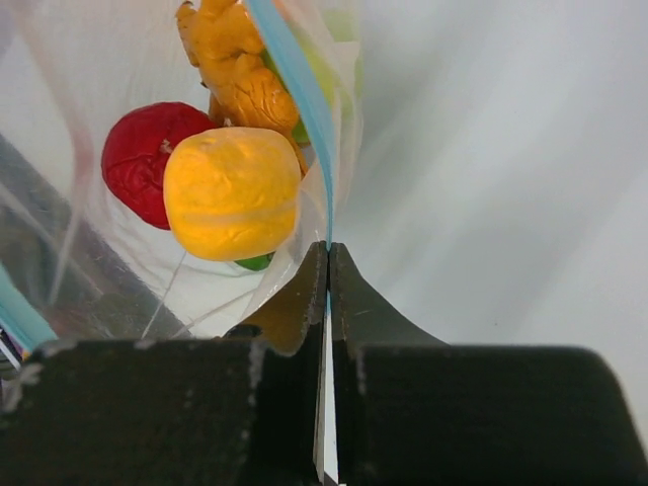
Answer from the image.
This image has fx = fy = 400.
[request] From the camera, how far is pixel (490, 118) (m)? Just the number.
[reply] 0.295
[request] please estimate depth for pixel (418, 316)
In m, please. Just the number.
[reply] 0.299
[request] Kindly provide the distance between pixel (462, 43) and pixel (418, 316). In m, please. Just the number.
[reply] 0.214
